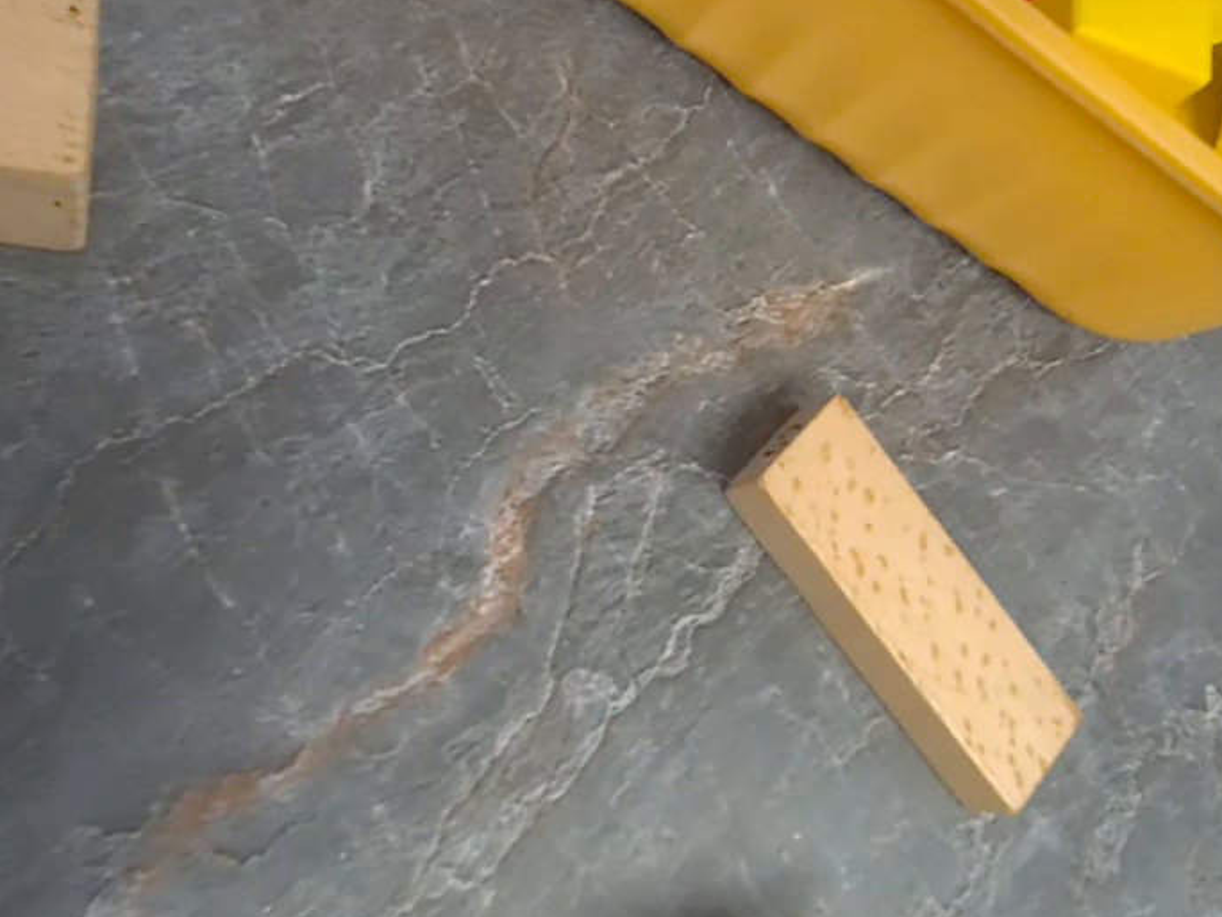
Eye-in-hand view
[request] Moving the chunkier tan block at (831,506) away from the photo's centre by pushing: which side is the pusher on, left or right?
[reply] Left.
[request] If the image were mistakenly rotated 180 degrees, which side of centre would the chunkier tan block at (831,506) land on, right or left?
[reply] Left.
